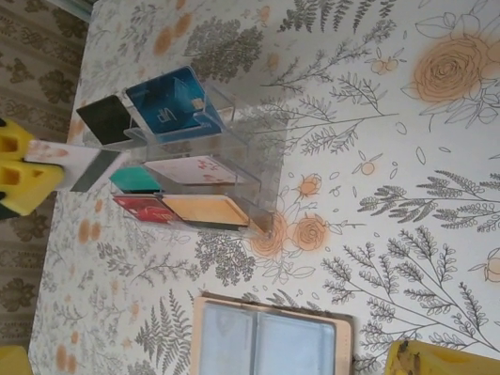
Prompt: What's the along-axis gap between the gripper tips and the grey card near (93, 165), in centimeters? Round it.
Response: Around 15 cm forward.

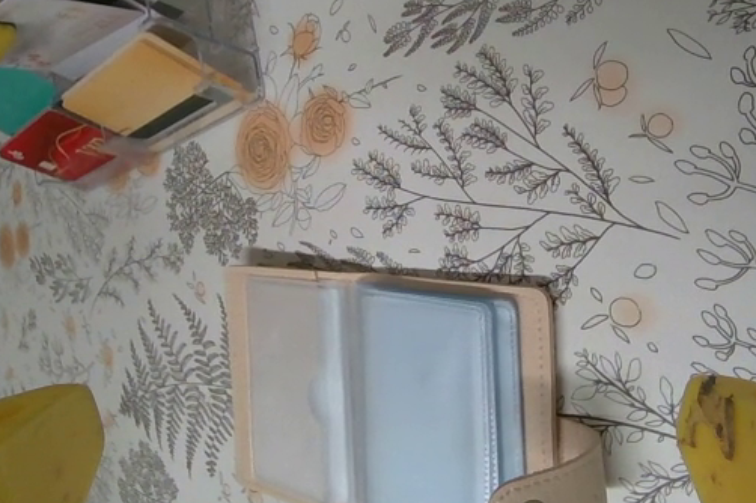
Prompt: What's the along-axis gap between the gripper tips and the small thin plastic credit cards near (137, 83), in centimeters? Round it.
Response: Around 19 cm forward.

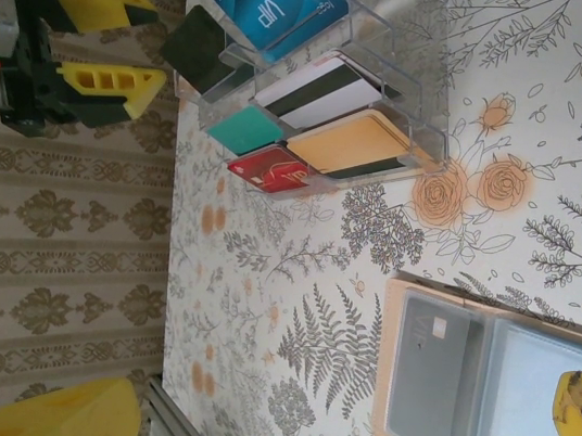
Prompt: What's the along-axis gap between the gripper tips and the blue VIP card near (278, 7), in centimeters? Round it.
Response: Around 20 cm forward.

